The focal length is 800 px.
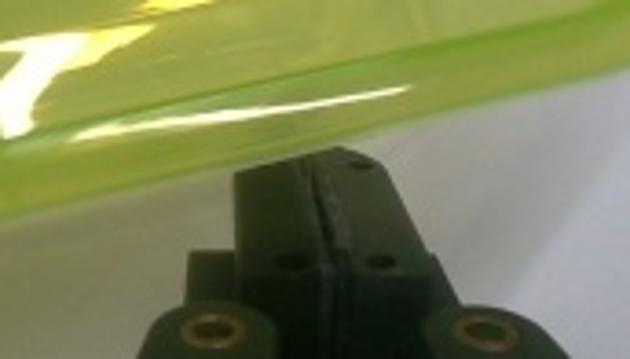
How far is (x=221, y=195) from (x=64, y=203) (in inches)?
0.91

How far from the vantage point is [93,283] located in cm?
10.4

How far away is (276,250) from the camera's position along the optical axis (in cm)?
8.6

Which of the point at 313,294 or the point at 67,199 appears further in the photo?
the point at 67,199

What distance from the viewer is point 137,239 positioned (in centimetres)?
10.9

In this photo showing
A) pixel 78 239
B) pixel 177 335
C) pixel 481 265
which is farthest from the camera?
pixel 481 265

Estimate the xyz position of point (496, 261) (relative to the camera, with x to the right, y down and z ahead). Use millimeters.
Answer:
(29, 14, 131)

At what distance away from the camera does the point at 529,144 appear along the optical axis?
139mm

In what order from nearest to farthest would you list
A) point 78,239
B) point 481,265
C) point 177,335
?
point 177,335
point 78,239
point 481,265

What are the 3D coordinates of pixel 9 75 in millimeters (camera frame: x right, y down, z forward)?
(-46, -16, 117)

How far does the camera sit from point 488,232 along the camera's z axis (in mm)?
132

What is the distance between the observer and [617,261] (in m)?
0.136

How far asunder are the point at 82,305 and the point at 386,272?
0.045m

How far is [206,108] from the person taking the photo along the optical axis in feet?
0.412

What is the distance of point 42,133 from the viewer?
0.115 meters

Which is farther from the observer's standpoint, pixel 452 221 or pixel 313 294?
pixel 452 221

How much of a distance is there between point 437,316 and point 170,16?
7.4 centimetres

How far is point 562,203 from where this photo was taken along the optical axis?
0.137m

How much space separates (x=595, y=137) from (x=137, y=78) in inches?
3.10

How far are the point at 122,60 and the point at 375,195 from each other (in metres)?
0.049

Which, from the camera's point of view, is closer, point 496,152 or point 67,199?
point 67,199

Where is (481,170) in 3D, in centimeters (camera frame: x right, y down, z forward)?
(2.7, -0.1, 13.5)

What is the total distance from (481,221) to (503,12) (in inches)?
1.83
